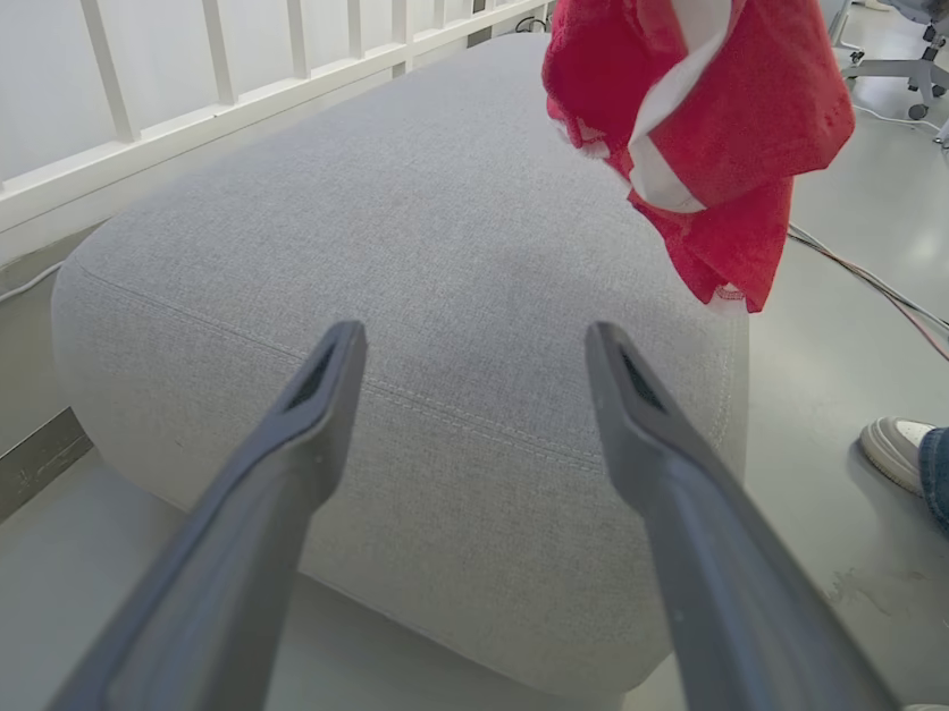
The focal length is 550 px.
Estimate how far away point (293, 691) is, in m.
0.470
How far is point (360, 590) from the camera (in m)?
0.422
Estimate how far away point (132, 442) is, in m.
0.447
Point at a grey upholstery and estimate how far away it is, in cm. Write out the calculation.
Pixel: (411, 203)
Opposite edges: (250, 146), (640, 682)
Size in pixels = √((640 − 250)² + (682 − 146)²) = 663 px
Actual size ≈ 54.8 cm
Distance from the camera = focal length × actual size ÷ size in pixels = 550 × 54.8 ÷ 663 = 45.5 cm
